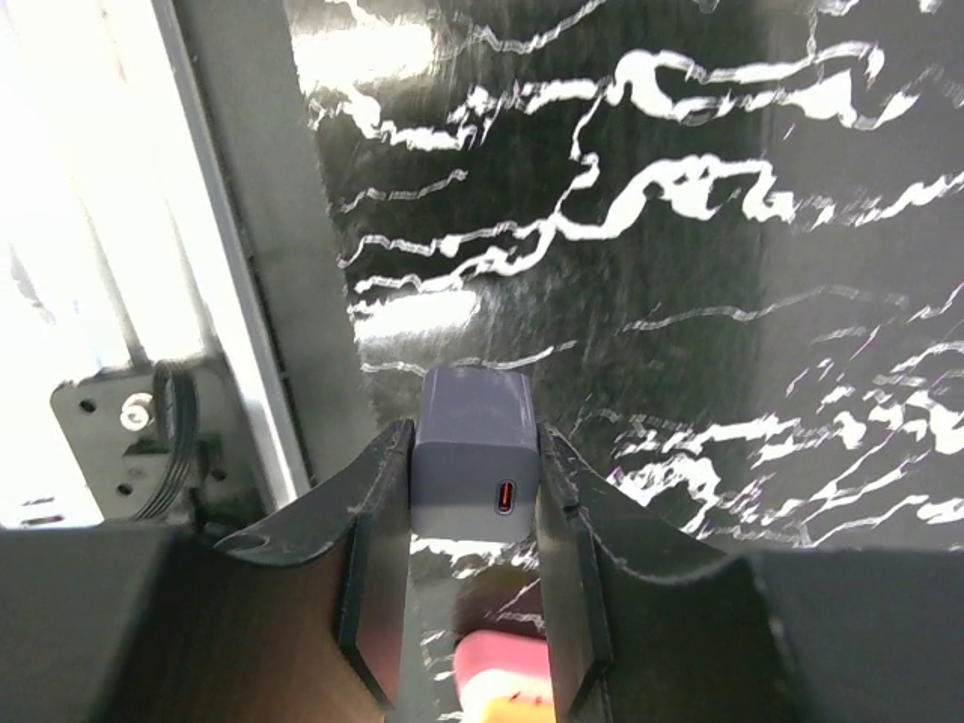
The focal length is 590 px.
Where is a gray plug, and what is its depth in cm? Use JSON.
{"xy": [476, 436], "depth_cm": 12.6}
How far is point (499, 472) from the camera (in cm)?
12.5
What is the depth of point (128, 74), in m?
0.198
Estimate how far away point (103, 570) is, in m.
0.032
